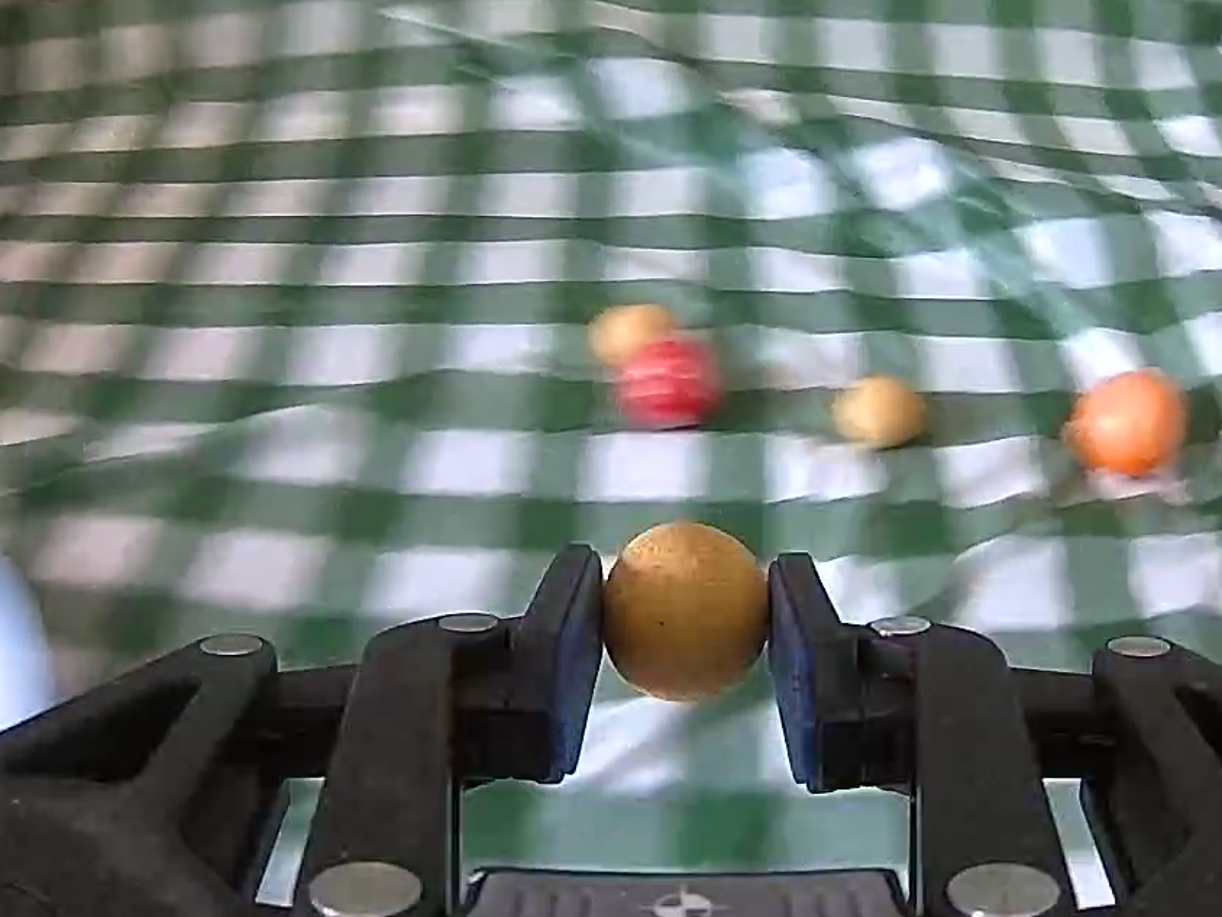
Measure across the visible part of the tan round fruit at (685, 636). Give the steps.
Actual span ≈ 2.2 cm
Edges: (685, 520), (685, 703)
Apparent span = 703 - 520 = 183 px
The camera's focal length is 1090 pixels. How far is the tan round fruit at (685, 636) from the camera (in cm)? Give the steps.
Distance from the camera = focal length * actual span / apparent span = 1090 * 2.2 / 183 = 13.1 cm
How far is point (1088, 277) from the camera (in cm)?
43.5
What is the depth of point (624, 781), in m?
0.26
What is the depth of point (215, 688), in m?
0.08
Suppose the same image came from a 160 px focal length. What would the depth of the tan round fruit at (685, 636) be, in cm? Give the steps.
Distance from the camera = focal length * actual span / apparent span = 160 * 2.2 / 183 = 1.9 cm
